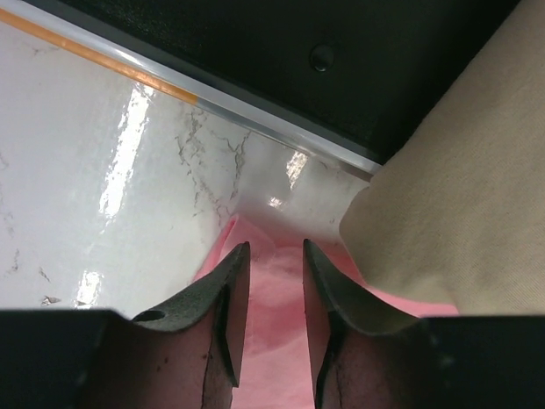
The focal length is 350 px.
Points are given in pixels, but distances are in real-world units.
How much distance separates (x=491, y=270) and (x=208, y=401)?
102mm

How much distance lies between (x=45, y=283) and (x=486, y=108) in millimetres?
202

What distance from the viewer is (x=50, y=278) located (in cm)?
17.0

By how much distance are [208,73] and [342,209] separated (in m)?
0.10

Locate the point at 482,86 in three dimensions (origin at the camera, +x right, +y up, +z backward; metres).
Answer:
(0.062, 0.035, -0.099)

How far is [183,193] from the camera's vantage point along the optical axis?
0.16 metres

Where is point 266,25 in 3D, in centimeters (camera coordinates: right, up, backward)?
(-0.2, 5.0, -9.5)

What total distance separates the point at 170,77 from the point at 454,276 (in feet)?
0.37

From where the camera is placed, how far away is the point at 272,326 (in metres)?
0.20

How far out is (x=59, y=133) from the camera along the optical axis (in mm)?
138

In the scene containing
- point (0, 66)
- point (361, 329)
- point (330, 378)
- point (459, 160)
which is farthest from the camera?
point (0, 66)

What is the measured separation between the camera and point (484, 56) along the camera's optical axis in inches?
3.97

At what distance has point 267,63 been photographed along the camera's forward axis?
100 mm

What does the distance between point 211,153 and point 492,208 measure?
10.9 cm

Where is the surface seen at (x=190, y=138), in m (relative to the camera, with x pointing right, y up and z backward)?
(-0.035, 0.028, -0.146)

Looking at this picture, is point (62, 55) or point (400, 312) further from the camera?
point (62, 55)

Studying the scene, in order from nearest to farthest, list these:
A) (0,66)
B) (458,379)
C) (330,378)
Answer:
(458,379) < (330,378) < (0,66)

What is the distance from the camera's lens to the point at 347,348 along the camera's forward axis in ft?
0.20

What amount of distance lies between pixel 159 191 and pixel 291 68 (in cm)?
8.6

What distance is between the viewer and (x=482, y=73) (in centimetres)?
10.0

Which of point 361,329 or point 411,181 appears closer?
point 361,329

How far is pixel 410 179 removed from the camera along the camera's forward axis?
4.36 inches

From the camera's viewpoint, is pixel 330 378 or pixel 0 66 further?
pixel 0 66
